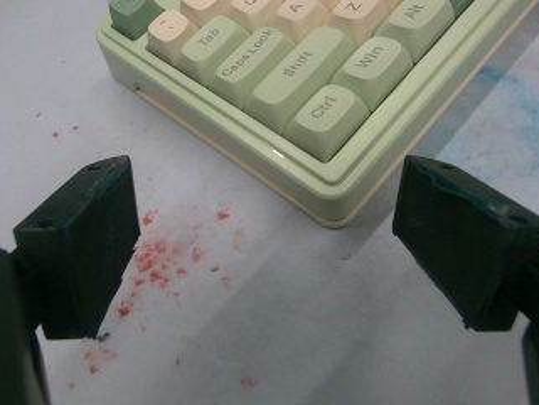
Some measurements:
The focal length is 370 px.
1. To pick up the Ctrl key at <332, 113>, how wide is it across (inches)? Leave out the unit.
0.9
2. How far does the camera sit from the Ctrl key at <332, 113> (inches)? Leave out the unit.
4.4
